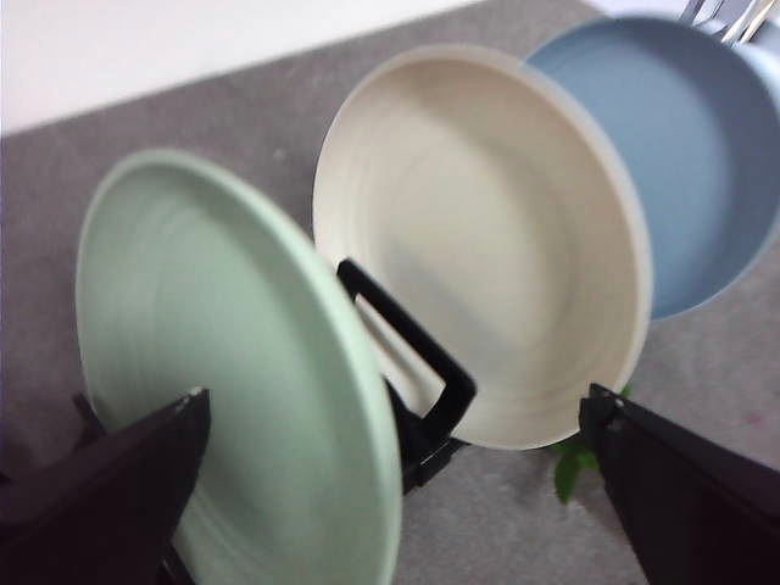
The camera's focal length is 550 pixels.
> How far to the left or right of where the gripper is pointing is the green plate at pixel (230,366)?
left 6.8 cm
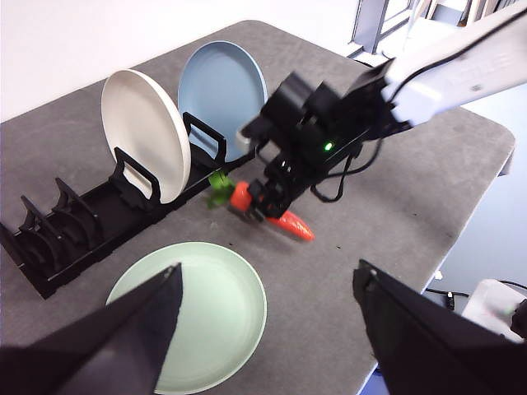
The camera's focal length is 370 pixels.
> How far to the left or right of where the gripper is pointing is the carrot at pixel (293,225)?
right 3.6 cm
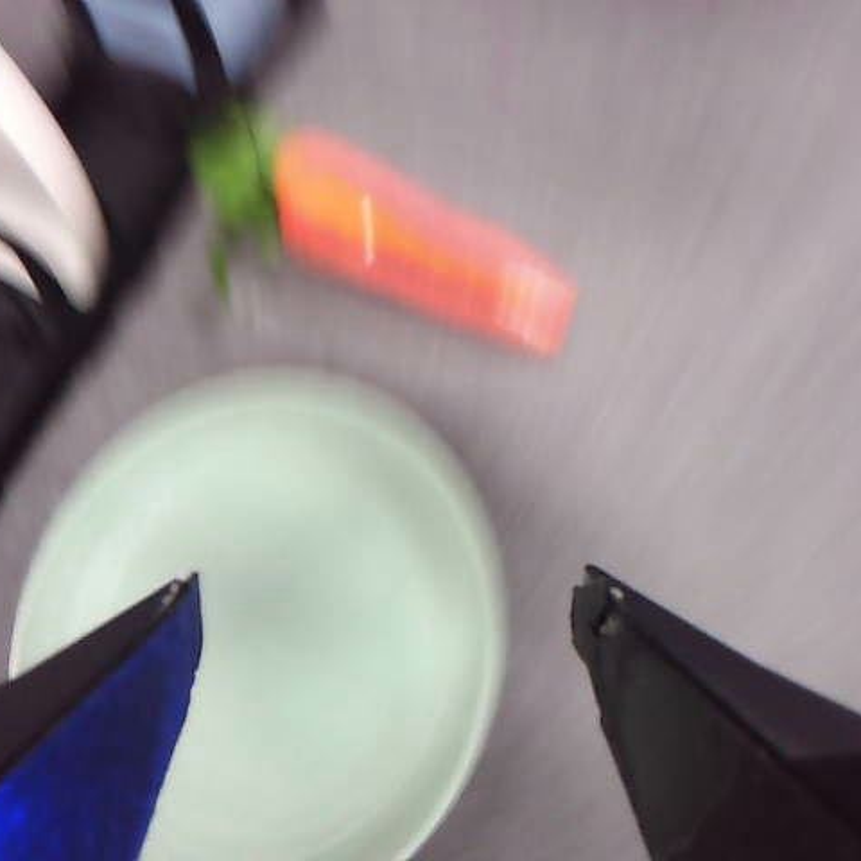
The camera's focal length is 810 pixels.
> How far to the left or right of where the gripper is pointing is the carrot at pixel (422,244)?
right 1.3 cm
